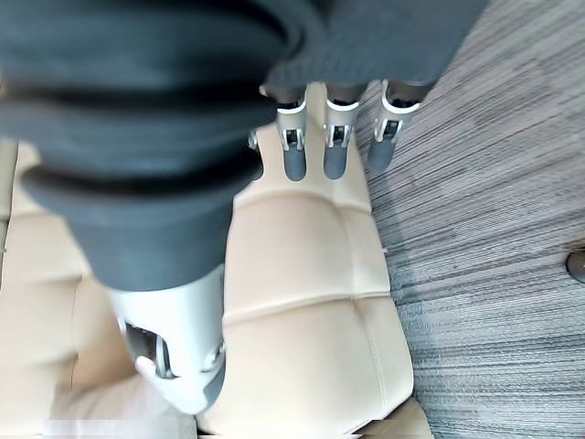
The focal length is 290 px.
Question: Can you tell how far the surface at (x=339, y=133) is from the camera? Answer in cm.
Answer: 15.6

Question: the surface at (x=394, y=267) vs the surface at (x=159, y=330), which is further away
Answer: surface at (x=394, y=267)

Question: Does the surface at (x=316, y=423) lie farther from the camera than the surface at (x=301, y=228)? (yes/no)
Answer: No.

